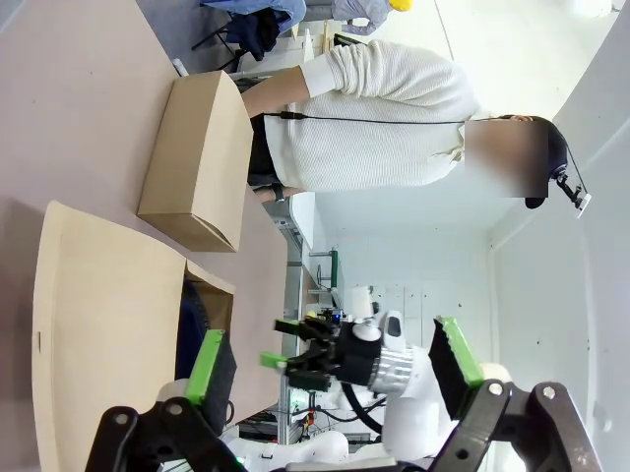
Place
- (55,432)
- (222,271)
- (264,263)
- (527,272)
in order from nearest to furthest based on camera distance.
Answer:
1. (55,432)
2. (222,271)
3. (264,263)
4. (527,272)

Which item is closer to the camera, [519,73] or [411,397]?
[411,397]

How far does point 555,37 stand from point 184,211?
324.9 centimetres

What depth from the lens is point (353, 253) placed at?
4.438 m

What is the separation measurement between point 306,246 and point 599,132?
99.41 inches

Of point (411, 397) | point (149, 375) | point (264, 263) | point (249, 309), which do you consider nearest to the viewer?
point (149, 375)

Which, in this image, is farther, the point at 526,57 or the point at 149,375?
the point at 526,57

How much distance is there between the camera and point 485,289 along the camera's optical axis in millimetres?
4129

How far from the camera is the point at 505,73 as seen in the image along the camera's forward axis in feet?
8.297

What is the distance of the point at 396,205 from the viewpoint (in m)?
4.077

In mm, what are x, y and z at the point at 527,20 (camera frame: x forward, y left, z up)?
(2136, -1732, 1805)

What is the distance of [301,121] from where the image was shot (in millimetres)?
826

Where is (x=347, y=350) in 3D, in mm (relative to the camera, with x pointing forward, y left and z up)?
(513, -49, -163)

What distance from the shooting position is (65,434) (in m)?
0.198

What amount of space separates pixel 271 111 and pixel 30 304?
69.4 cm

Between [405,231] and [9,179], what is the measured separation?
14.763 ft

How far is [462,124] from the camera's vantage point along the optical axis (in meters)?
0.801

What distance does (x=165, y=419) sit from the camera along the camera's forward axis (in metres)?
0.085

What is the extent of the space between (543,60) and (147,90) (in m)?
3.192

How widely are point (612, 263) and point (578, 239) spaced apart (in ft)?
1.715

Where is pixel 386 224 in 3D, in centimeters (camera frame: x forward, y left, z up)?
(440.1, -89.4, 20.7)

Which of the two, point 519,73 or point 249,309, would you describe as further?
point 519,73

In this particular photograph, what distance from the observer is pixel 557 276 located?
9.150 feet
